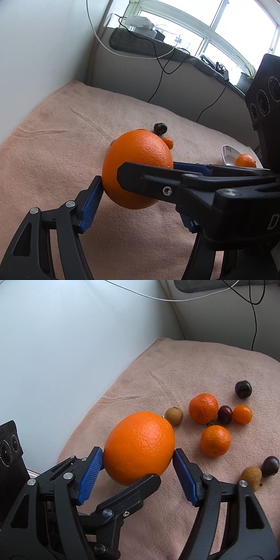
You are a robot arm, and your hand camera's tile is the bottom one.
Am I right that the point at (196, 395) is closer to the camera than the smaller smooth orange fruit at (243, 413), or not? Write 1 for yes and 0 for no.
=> 0
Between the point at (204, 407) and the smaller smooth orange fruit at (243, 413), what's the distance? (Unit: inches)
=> 2 in.
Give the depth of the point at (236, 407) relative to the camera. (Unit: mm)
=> 138 mm.
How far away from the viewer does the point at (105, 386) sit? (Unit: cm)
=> 29 cm.
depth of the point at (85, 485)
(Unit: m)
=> 0.08 m.
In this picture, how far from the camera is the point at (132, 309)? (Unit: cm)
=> 24 cm.
